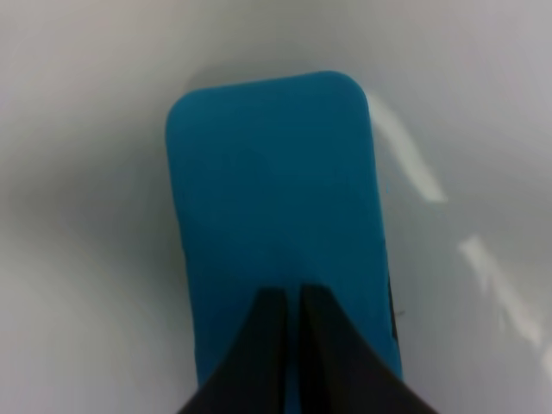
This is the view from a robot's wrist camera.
Input: Find out if pixel x=357, y=27 is farther than 400 mm from the camera
True or false?
Output: false
Input: Please tell me the depth of pixel x=398, y=168 as seen from the camera. No need to be exact.
Output: approximately 156 mm
Input: distance from camera to pixel x=489, y=209? No need to be exact.
Output: approximately 154 mm
Input: What's the camera depth reading for pixel x=12, y=22? No need to be exact.
Output: approximately 166 mm
Input: Determine the distance from pixel x=12, y=22 to pixel x=507, y=94. No need to be exact.
Output: approximately 153 mm
Input: Say the depth of pixel x=11, y=360. No need to be exact.
Output: approximately 161 mm
Input: Is it more than 200 mm from the camera to pixel x=120, y=79? True or false?
Output: false
